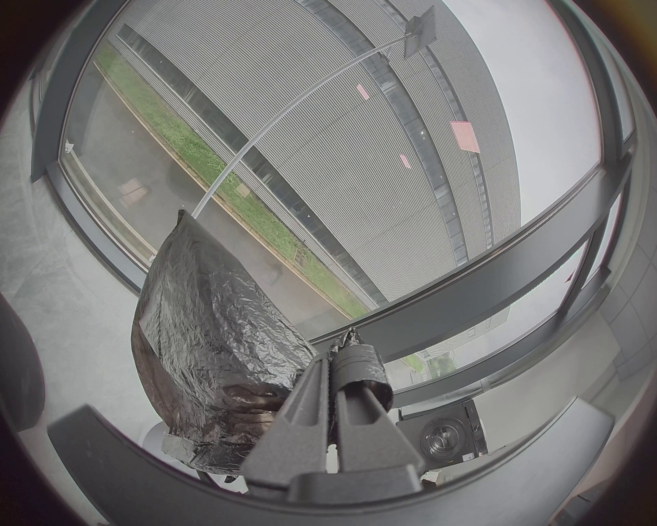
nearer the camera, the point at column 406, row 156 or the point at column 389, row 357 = point at column 406, row 156
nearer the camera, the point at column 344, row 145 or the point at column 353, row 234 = point at column 344, row 145
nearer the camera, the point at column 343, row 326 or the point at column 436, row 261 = point at column 436, row 261
